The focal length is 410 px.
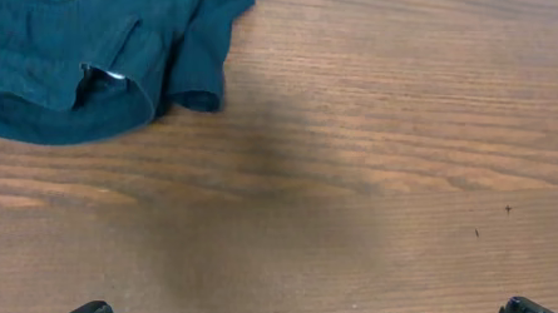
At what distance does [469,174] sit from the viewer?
0.329 meters

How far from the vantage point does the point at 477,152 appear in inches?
13.35

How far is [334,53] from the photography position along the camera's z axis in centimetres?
37.0

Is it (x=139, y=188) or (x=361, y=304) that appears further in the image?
(x=139, y=188)

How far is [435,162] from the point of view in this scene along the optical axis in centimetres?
33.1

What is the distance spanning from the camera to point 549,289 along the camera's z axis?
29.1cm

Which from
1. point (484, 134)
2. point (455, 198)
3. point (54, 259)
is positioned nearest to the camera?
point (54, 259)

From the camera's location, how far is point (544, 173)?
336mm

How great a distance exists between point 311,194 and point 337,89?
0.332ft

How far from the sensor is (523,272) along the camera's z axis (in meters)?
0.296

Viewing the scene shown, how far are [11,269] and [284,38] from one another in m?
0.271

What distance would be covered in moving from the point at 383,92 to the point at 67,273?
0.279m

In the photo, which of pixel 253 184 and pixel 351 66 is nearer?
pixel 253 184

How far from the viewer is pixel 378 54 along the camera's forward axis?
375mm

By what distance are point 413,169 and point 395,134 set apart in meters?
0.034

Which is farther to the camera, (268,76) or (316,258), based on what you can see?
(268,76)

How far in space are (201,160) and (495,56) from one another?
11.79 inches

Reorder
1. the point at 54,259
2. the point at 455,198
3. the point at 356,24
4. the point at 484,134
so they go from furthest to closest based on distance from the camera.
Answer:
the point at 356,24, the point at 484,134, the point at 455,198, the point at 54,259

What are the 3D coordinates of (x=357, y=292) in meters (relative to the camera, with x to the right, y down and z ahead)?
(0.056, 0.096, 0.279)

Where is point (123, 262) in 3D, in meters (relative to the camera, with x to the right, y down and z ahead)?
(-0.103, 0.071, 0.275)

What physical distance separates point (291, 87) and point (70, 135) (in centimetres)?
17.0

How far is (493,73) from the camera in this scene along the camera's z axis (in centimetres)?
37.9

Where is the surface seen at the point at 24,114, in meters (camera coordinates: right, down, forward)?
(-0.172, -0.028, 0.289)
